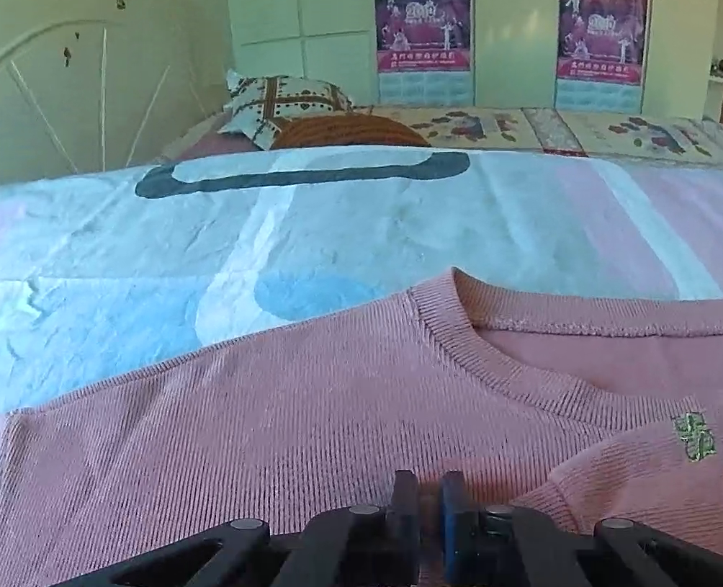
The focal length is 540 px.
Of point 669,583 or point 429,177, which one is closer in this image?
point 669,583

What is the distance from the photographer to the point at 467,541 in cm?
9.6

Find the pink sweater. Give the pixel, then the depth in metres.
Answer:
[214, 435], 0.178 metres

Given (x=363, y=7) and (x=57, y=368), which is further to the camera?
(x=363, y=7)

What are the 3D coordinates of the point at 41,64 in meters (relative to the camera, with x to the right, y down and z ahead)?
(-0.700, -0.508, 0.942)

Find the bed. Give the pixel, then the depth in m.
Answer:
(70, 262), 0.306 m

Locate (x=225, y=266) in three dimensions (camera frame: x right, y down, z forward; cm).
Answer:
(-7.2, -1.5, 28.2)

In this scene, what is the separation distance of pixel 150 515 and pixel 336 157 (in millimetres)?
308

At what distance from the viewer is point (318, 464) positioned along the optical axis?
0.16 meters

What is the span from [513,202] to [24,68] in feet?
3.50

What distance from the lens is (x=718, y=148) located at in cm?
137.6

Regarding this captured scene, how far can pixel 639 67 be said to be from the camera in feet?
6.64

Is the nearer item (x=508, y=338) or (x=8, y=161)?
(x=508, y=338)

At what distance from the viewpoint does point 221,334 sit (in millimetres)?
232

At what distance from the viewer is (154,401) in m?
0.20

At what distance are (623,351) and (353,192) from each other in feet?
0.67

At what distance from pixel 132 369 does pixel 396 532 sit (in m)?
0.16

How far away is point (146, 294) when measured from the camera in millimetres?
265

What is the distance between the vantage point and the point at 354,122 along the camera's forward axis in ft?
4.04
